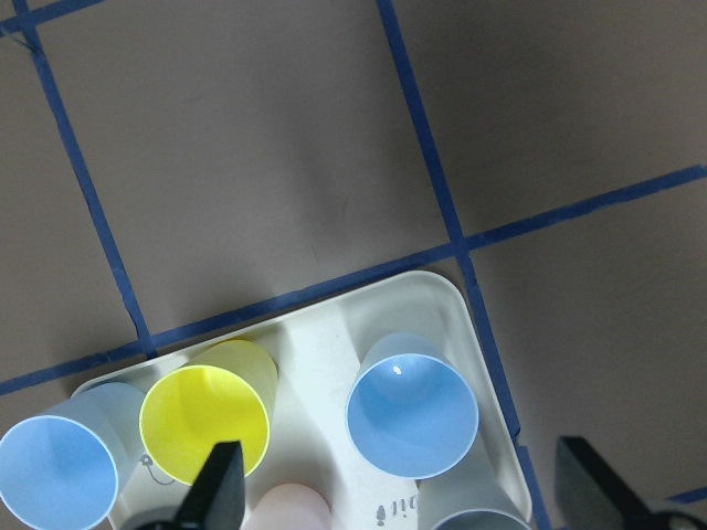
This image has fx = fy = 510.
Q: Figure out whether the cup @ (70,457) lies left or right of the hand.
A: Left.
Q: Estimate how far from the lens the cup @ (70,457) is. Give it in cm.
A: 31.7cm.
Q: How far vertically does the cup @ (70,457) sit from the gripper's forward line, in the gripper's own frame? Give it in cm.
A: 7.8cm down.
